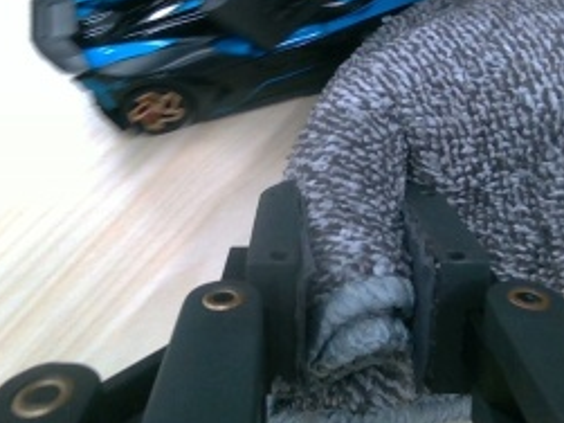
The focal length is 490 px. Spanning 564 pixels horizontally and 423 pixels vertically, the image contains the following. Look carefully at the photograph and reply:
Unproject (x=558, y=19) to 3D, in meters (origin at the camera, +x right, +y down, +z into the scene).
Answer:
(0.063, -0.043, 0.105)

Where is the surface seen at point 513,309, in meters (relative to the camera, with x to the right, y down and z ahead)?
(0.033, 0.014, 0.068)

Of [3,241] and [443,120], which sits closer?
[443,120]

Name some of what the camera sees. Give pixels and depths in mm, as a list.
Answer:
- grey terry cloth (553,124): 114 mm
- car (162,32): 155 mm

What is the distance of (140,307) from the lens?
0.455ft

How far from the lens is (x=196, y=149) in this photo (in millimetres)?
165

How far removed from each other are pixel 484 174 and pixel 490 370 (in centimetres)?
4.3

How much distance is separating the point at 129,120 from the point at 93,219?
3.4cm

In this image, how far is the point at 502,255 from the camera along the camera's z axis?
0.100 metres

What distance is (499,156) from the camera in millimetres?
97

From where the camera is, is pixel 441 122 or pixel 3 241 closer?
pixel 441 122

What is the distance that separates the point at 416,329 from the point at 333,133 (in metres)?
0.042

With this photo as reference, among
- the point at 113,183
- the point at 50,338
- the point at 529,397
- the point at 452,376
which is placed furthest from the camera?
the point at 113,183

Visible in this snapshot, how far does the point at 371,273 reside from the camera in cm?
8.5

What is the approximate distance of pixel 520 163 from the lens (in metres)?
0.096

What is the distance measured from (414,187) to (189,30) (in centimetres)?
9.4

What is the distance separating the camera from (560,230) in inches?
3.76

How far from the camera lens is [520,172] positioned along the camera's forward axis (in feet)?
0.317
